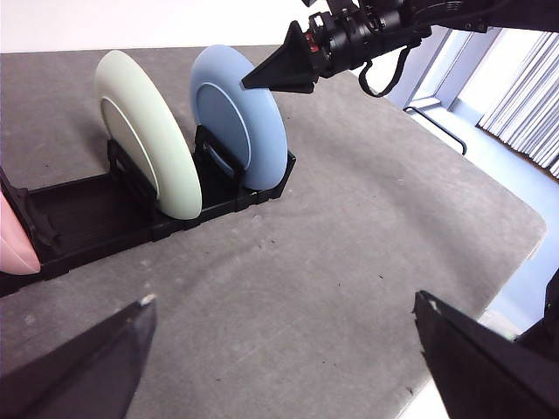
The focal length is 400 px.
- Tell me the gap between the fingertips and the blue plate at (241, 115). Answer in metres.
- 0.37 metres.
